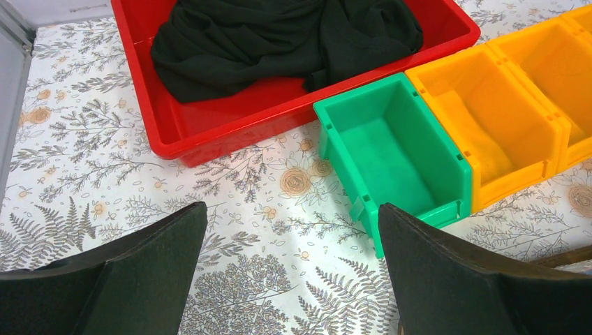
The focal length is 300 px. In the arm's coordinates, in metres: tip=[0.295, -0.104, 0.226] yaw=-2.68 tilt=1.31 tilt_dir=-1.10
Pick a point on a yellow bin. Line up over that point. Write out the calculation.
Yellow bin: at (502, 128)
Going straight down, the gripper lands at: (299, 267)
Offset right in the picture ≈ 0.266 m
Offset up in the picture ≈ 0.168 m
Picture right, in the arm's axes = (cos(yaw), sin(yaw)) = (cos(-2.68), sin(-2.68)) = (-0.895, -0.445)
Picture up, in the arm's axes = (-sin(yaw), cos(yaw)) = (0.445, -0.895)
Move = offset right × picture right + offset up × picture up = 0.266 × (-0.895, -0.445) + 0.168 × (0.445, -0.895) = (-0.163, -0.269) m
Goal = tip + move = (0.295, -0.104) + (-0.163, -0.269) = (0.132, -0.373) m
Distance to move = √((-0.163)² + (-0.269)²) = 0.315 m
Already lined up (within 0.02 m)? 0.315 ≥ 0.02, so no
